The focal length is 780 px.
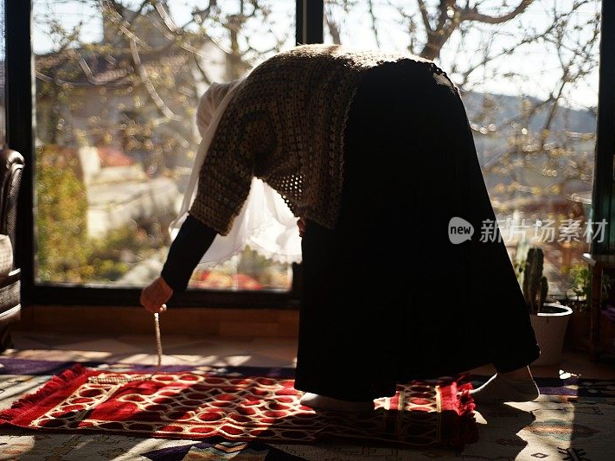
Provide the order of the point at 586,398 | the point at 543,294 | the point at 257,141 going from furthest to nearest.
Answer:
the point at 543,294, the point at 586,398, the point at 257,141

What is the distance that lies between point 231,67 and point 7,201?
1161 mm

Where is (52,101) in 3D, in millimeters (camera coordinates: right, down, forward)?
(-1171, -592, 3566)

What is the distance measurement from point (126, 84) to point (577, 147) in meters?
2.02

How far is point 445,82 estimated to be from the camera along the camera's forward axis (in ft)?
7.18

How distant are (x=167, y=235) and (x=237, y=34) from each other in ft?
3.16

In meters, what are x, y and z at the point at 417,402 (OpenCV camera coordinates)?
(0.34, 0.53, 2.43)

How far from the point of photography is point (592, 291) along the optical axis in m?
3.06

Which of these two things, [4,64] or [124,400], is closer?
[124,400]

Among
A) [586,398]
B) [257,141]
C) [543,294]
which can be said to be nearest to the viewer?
[257,141]

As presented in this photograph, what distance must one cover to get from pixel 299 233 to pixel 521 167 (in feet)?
4.74

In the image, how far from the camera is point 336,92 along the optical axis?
6.71 ft

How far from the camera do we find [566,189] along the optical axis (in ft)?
11.2

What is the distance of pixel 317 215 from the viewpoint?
2104 mm

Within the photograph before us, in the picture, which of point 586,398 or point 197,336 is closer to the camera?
point 586,398

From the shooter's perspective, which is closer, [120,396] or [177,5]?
[120,396]

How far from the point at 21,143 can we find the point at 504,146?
2.17m

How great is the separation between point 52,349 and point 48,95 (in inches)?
46.6

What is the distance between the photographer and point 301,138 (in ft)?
6.86

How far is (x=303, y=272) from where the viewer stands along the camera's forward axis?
7.32 feet

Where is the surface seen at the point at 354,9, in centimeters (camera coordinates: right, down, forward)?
(21, -97, 344)

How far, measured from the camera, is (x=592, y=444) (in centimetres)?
207

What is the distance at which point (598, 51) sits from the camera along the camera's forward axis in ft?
10.9
